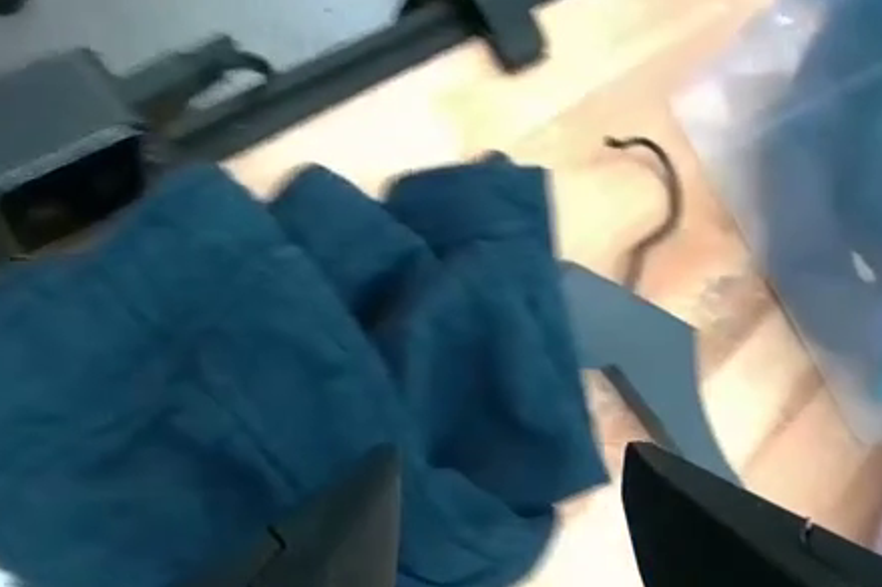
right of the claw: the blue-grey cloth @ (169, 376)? no
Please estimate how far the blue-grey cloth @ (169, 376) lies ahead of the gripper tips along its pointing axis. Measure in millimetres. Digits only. 41
